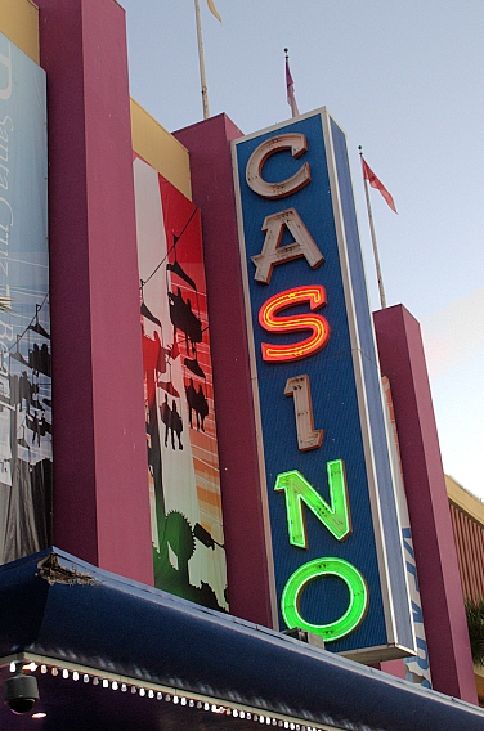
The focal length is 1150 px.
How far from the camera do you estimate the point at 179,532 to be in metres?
16.2

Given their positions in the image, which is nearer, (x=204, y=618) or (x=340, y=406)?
(x=204, y=618)

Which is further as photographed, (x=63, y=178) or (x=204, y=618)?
(x=63, y=178)

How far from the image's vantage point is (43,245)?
1471 centimetres

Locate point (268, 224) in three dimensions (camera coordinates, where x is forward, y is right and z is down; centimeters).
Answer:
(1779, 40, -217)

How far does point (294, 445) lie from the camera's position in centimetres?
1618

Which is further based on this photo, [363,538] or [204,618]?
[363,538]

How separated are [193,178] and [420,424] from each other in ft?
23.8

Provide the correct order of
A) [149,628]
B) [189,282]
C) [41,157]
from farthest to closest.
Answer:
[189,282] > [41,157] > [149,628]

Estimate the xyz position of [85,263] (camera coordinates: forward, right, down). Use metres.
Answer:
(14.34, -1.95, -1.28)

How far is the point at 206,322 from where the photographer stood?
18501 millimetres

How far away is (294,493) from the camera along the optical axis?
627 inches

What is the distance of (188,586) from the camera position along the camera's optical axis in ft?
52.5

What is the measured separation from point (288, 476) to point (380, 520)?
5.04 feet

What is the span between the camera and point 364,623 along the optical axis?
1485 centimetres

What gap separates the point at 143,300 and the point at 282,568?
4297 millimetres

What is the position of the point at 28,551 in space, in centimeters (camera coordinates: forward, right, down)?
(1265, -235, 206)

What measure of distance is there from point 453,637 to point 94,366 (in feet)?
37.7

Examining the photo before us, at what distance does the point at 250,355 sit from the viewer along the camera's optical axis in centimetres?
1722

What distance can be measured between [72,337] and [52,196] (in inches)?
85.5

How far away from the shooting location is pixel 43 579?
8170 mm

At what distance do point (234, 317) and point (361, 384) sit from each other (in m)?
3.21

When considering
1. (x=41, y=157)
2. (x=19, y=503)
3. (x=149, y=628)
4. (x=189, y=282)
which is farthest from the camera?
(x=189, y=282)
